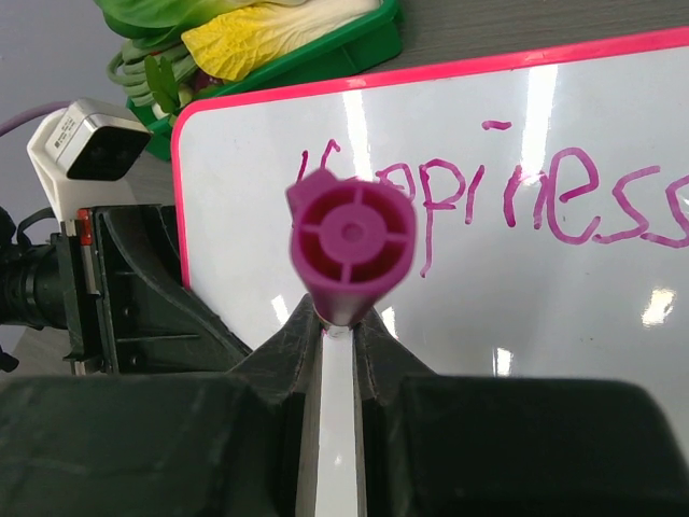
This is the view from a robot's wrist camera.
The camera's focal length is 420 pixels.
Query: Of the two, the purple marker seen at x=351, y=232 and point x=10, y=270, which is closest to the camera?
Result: The purple marker seen at x=351, y=232.
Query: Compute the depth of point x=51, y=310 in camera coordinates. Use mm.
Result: About 258 millimeters.
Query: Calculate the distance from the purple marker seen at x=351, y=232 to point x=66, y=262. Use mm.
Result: About 247 millimeters.
